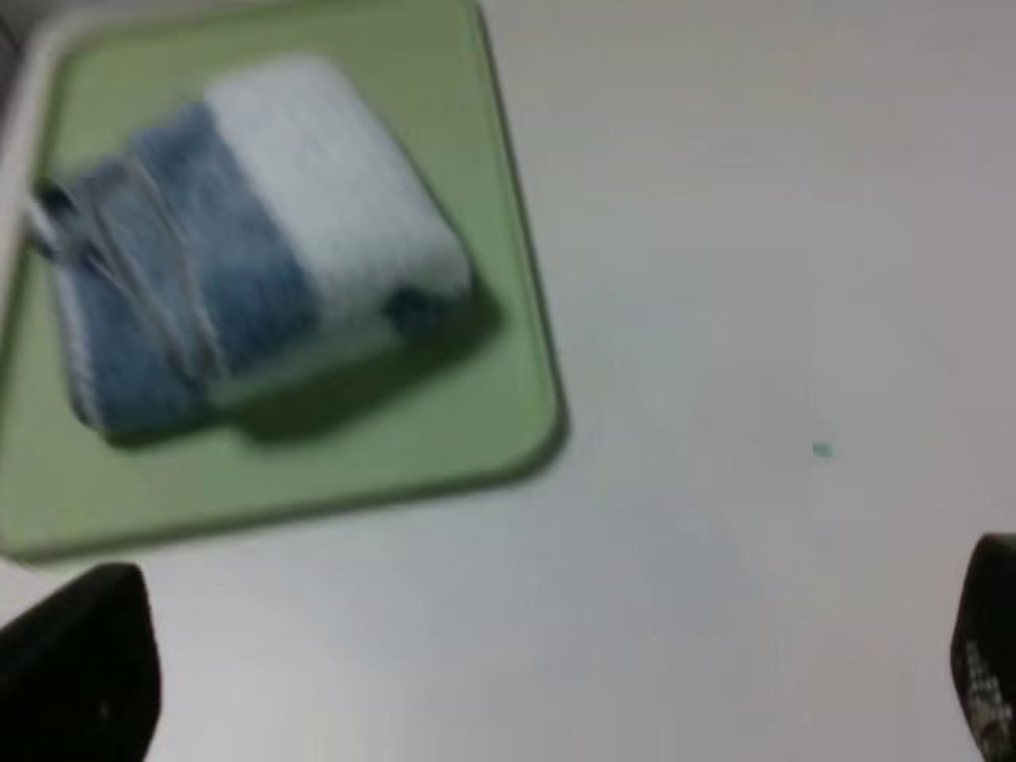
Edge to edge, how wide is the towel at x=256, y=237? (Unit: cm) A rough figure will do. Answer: 17 cm.
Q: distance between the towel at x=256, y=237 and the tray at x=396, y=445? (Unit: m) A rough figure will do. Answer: 0.11 m.
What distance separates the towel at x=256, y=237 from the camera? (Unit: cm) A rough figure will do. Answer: 40 cm.
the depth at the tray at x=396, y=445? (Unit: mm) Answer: 425 mm.
